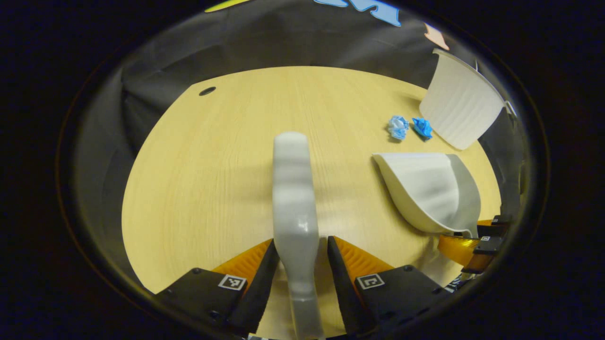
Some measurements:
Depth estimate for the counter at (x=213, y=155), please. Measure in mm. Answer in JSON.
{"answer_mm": 203}
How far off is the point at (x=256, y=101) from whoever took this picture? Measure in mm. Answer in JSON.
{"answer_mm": 275}
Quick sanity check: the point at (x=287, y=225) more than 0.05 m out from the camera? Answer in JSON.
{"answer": true}
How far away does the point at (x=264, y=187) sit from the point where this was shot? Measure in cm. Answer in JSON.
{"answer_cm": 18.2}
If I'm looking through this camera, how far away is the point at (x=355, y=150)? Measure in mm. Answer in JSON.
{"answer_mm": 219}
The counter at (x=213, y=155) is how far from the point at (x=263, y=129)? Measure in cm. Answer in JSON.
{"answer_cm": 9.5}
